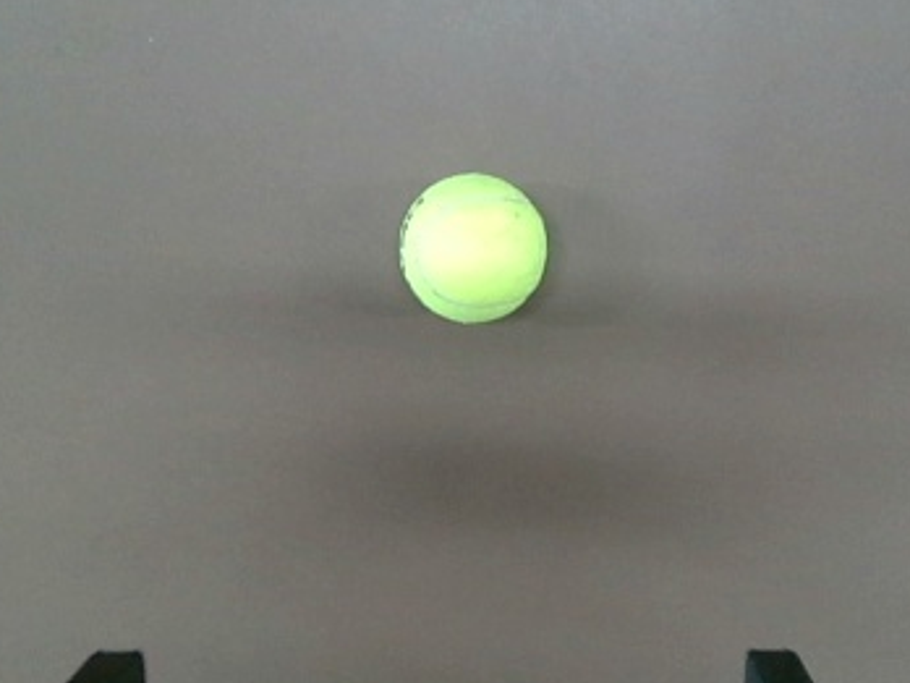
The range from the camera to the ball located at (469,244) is 44 centimeters.
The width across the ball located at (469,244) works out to 7 centimeters.
